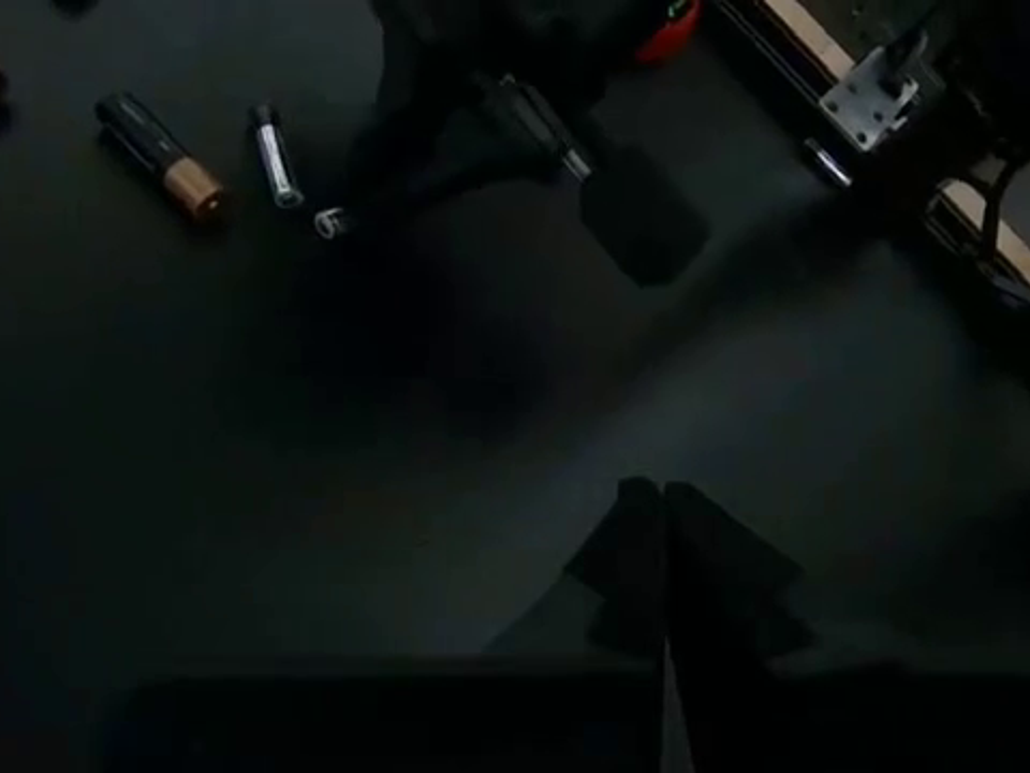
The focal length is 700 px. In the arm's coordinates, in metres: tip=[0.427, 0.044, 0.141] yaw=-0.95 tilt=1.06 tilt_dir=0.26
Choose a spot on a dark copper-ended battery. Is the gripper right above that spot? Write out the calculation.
Dark copper-ended battery: pixel (134, 127)
Where the gripper would land: (382, 679)
Gap right in the picture ≈ -0.118 m
Gap up in the picture ≈ 0.157 m
Picture right, in the arm's axes = (cos(yaw), sin(yaw)) = (cos(-0.95), sin(-0.95)) = (0.582, -0.813)
Picture up, in the arm's axes = (-sin(yaw), cos(yaw)) = (0.813, 0.582)
Move = gap right × picture right + gap up × picture up = -0.118 × (0.582, -0.813) + 0.157 × (0.813, 0.582) = (0.059, 0.187) m
Goal = tip + move = (0.427, 0.044) + (0.059, 0.187) = (0.486, 0.231) m
Length of the move = √(0.059² + 0.187²) = 0.196 m
Lined up (within 0.02 m)? 0.196 ≥ 0.02, so no
